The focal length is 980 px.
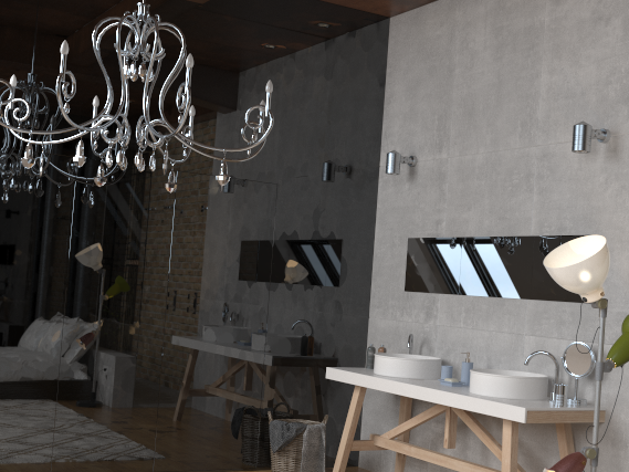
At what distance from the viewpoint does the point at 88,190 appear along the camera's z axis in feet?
20.6

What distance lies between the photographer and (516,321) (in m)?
5.83

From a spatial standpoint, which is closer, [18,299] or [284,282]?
[18,299]

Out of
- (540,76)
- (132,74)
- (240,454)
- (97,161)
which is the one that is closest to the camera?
(132,74)

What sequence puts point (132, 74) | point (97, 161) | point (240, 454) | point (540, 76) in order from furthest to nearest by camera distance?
1. point (240, 454)
2. point (97, 161)
3. point (540, 76)
4. point (132, 74)

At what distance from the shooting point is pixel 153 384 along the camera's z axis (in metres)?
6.45

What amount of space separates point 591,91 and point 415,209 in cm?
177

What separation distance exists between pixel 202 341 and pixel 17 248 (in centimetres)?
136

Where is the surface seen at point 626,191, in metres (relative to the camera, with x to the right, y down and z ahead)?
(1.66, -0.24, 5.16)

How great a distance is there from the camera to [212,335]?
666cm

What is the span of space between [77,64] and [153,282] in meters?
1.46

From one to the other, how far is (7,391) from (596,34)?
13.3 ft

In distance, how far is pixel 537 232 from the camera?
18.8 feet

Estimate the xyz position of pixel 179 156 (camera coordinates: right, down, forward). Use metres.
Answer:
(-0.89, -0.53, 6.56)

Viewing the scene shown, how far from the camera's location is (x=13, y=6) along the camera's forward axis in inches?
238

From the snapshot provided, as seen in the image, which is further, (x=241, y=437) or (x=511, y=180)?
(x=241, y=437)

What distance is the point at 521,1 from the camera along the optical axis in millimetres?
6063

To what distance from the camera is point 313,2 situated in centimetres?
707

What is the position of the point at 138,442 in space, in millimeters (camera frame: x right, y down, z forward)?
(-1137, 1341, 6404)

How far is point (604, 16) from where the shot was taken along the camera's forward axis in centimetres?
542

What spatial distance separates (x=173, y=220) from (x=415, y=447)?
7.09 feet

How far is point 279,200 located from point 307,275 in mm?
579

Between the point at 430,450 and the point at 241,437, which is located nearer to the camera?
the point at 430,450
